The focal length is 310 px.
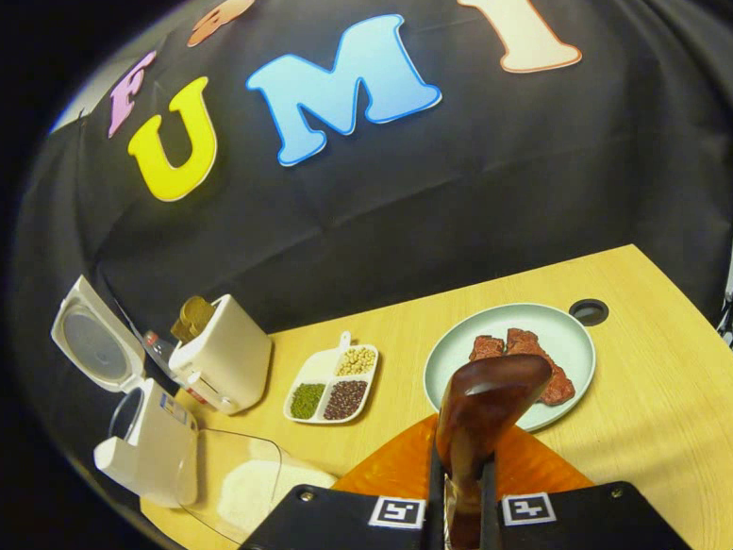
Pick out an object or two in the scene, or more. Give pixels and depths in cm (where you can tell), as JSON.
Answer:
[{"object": "cooker", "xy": [145, 440]}, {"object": "dark wooden spoon", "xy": [486, 396], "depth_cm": 6.6}]

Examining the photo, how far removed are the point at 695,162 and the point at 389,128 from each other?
0.597 m

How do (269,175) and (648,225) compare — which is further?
(269,175)

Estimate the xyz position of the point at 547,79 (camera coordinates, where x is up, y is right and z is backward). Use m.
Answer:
(0.410, 0.278, -0.359)

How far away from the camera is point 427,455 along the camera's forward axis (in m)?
0.092

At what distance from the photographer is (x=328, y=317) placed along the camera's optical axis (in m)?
0.739

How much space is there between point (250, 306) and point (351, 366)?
0.442m

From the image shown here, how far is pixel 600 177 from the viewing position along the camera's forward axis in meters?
0.406

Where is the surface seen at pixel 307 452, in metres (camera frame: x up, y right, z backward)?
(-0.266, -0.103, -0.346)

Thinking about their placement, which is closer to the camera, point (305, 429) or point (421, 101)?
point (305, 429)

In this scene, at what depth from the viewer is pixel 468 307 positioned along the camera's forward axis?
45.6 centimetres

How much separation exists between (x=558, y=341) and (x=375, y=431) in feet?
0.845

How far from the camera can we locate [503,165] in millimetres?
471

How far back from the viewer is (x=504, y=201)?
50.2 centimetres

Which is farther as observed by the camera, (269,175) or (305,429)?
(269,175)

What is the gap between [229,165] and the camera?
598mm

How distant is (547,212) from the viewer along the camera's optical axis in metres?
0.481

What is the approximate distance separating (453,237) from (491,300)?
7.19 inches
